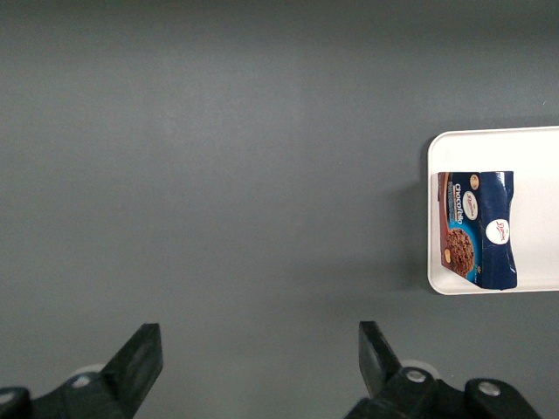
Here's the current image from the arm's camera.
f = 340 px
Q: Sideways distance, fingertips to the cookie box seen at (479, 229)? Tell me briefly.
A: 10in to the right, approximately.
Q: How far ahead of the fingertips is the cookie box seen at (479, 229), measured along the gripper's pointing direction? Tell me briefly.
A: Around 10in to go.
